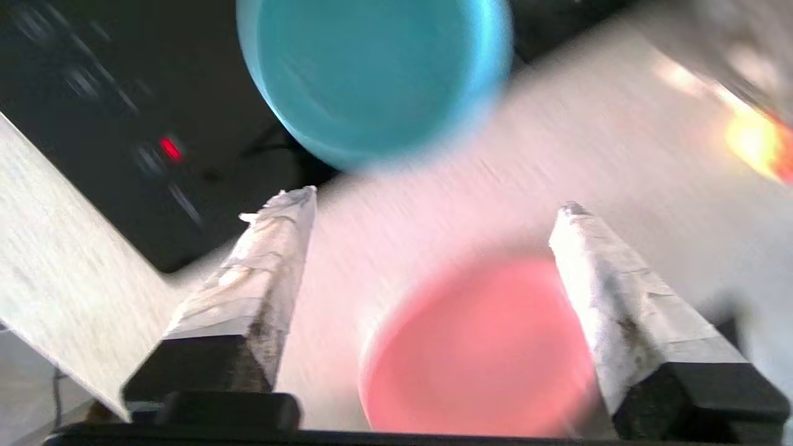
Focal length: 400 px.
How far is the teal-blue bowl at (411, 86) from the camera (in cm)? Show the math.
Actual size ≈ 15.4 cm
Endpoints: (256, 86), (503, 86)
Apparent size = 503 - 256 = 247 px
Depth = focal length * actual size / apparent size = 400 * 15.4 / 247 = 24.9 cm
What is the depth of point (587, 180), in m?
0.31
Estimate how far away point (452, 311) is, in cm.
31.8
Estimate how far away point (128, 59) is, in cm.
21.1
